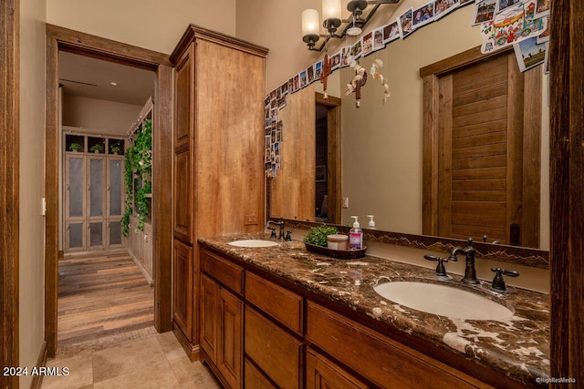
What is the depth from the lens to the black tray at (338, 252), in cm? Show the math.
Edges: (306, 249), (365, 254)
Actual size parallel to the image plane ≈ 30.7 cm
Size in the image = sqrt((365 - 306)^2 + (254 - 249)^2) = 59 px
Focal length ≈ 300 px
Distance = focal length * actual size / size in the image = 300 * 30.7 / 59 = 156.1 cm
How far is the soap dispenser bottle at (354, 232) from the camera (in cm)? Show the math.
Edges: (356, 216), (355, 249)
Actual size parallel to the image plane ≈ 17.9 cm
Size in the image = sqrt((356 - 355)^2 + (249 - 216)^2) = 33 px
Distance = focal length * actual size / size in the image = 300 * 17.9 / 33 = 162.7 cm
